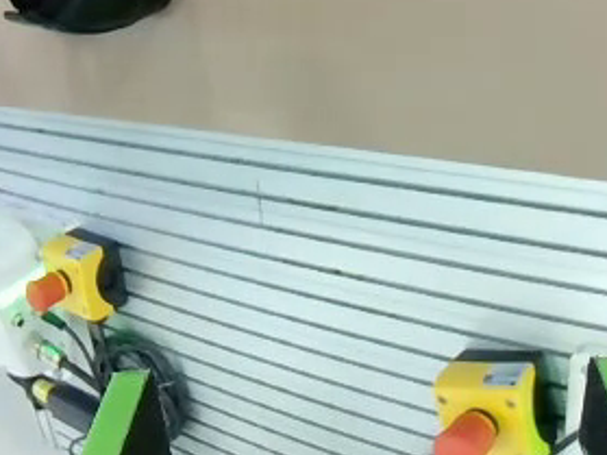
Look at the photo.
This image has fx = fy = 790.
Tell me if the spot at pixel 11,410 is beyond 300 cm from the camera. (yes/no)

no

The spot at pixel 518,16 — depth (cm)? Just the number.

35.9

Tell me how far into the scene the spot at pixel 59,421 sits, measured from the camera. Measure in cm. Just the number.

106.2

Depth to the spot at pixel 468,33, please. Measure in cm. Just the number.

37.7

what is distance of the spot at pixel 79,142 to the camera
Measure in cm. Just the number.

83.5

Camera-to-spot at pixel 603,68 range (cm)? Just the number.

34.4

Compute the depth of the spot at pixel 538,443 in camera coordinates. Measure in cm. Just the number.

56.4

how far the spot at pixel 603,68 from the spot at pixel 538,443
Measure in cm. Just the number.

32.5

